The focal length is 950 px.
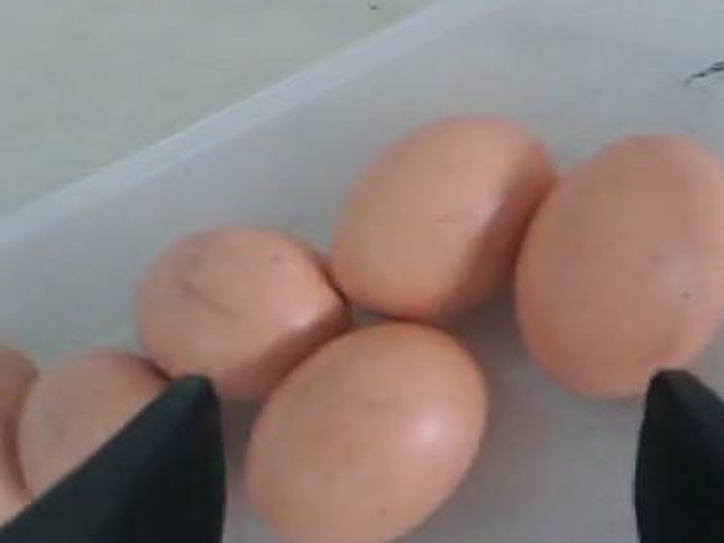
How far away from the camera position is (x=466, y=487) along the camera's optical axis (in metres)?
0.229

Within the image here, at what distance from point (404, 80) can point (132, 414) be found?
4.77 inches

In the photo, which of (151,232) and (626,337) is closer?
(626,337)

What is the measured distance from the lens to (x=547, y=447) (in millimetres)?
223

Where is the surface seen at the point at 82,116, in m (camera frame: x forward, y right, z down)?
(0.338, -0.097, -0.054)

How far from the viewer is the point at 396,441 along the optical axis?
19.2 centimetres

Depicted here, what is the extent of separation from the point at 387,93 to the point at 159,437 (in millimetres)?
194

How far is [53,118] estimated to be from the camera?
345 millimetres

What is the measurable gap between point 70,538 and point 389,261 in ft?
0.425

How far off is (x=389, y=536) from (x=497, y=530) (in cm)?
3.6

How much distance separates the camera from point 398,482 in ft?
0.631

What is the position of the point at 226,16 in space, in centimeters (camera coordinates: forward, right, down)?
(32.2, -4.6, -8.7)

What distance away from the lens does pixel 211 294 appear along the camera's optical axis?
0.731 feet

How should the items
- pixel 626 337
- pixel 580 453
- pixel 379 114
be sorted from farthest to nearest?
pixel 379 114 → pixel 580 453 → pixel 626 337

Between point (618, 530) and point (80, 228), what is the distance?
197 millimetres

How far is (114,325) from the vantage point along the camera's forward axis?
0.298 m

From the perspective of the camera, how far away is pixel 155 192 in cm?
31.0

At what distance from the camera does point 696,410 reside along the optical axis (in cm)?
10.6

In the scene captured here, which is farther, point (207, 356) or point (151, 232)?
point (151, 232)

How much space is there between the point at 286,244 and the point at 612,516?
0.314ft

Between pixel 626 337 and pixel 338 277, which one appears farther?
pixel 338 277

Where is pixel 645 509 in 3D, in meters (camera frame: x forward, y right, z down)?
(0.117, 0.035, 0.029)

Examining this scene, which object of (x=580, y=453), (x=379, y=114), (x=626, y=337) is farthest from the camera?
(x=379, y=114)
